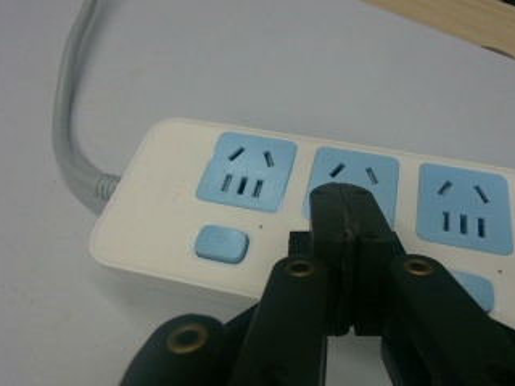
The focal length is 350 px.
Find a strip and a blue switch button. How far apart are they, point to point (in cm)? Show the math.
Strip: at (166, 200), depth ≈ 13.4 cm
Blue switch button: at (222, 243), depth ≈ 12.3 cm
Offset in the image plane ≈ 2.9 cm
Depth offset = 13.4 − 12.3 = 1.1 cm
Total distance = √(offset in the image plane² + depth offset²) = √(2.9² + 1.1²) = 3.1 cm
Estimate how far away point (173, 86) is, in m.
0.208
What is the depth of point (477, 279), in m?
0.114
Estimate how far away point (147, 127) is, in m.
0.192
